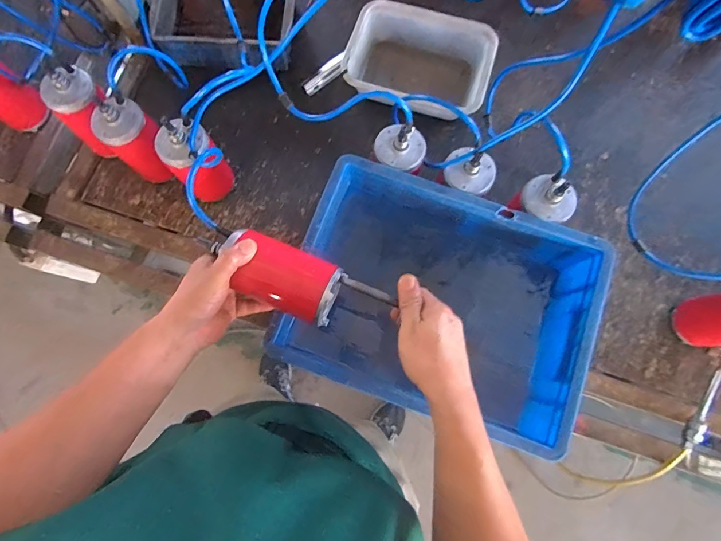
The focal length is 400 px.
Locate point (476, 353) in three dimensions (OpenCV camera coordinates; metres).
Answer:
(0.198, 0.143, 0.681)

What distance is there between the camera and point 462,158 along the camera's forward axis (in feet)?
1.81

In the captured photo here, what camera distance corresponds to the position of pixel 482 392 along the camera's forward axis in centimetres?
67.9

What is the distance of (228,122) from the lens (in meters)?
0.74

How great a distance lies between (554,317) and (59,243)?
31.88 inches

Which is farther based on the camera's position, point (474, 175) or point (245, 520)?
point (474, 175)

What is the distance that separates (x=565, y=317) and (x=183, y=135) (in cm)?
60.5

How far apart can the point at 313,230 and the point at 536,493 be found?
1.33 metres

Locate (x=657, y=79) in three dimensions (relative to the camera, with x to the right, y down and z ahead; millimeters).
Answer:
(553, -355, 742)

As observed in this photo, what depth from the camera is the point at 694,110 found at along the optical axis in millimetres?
722

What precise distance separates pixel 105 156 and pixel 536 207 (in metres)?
0.69

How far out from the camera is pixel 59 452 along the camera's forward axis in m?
0.36

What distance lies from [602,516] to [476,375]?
39.79 inches

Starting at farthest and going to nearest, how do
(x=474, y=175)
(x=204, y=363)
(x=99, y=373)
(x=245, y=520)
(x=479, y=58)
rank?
(x=204, y=363) → (x=479, y=58) → (x=474, y=175) → (x=99, y=373) → (x=245, y=520)

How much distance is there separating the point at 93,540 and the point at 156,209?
57.9cm

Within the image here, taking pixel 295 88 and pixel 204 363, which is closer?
pixel 295 88

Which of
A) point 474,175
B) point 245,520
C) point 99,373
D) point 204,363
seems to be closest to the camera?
point 245,520

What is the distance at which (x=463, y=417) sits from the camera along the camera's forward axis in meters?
0.38

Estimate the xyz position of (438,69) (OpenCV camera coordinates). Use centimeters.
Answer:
(14.7, -38.0, 75.4)

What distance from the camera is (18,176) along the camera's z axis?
2.271 feet

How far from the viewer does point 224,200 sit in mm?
702

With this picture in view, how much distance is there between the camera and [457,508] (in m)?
0.36

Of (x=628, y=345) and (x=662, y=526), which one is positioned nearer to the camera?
(x=628, y=345)
